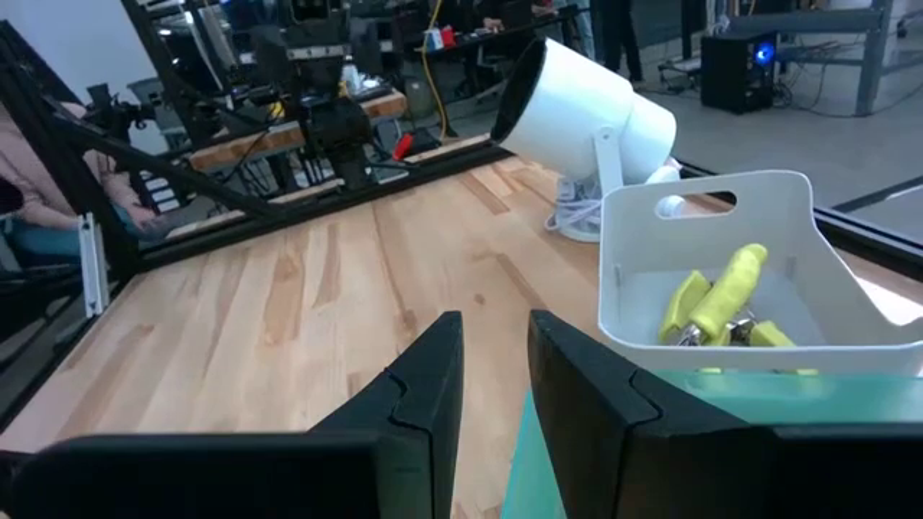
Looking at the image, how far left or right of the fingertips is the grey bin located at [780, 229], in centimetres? 22.0 cm to the right
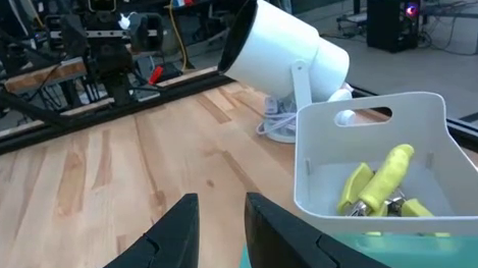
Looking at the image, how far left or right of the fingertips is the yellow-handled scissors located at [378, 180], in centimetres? 14.9 cm to the right
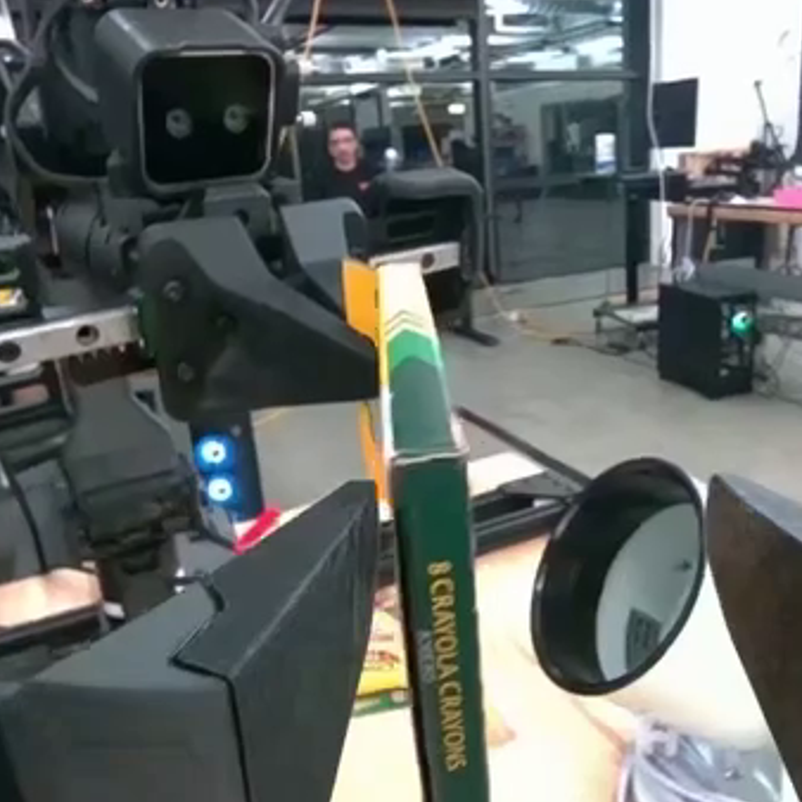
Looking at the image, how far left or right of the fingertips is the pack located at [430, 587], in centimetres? 1.7 cm to the left
